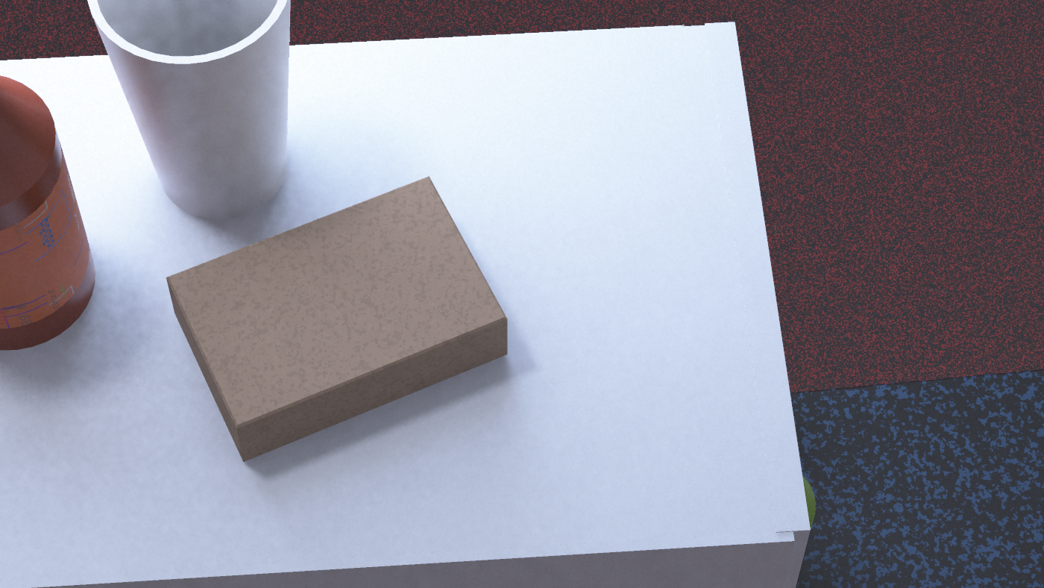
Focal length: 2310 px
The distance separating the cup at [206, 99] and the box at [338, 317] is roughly 0.09 m.
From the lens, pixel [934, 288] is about 2.46 m away.
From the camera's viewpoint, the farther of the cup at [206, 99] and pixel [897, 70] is pixel [897, 70].
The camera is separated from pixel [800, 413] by 1.54 m.
